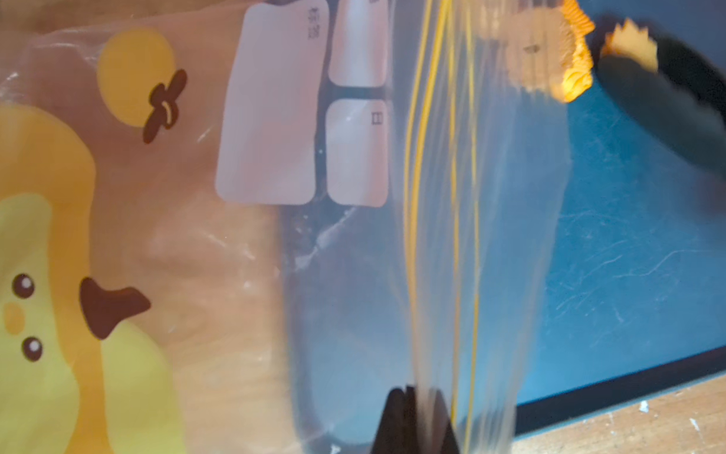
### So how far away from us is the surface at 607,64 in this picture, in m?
I'd estimate 0.210 m.

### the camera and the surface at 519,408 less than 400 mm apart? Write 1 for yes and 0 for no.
1

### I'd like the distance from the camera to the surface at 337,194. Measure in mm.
It's roughly 187 mm from the lens.

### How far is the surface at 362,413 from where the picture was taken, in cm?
It's roughly 19.4 cm from the lens.

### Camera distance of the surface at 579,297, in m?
0.218 m, roughly.

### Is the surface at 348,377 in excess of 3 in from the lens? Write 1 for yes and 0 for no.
1

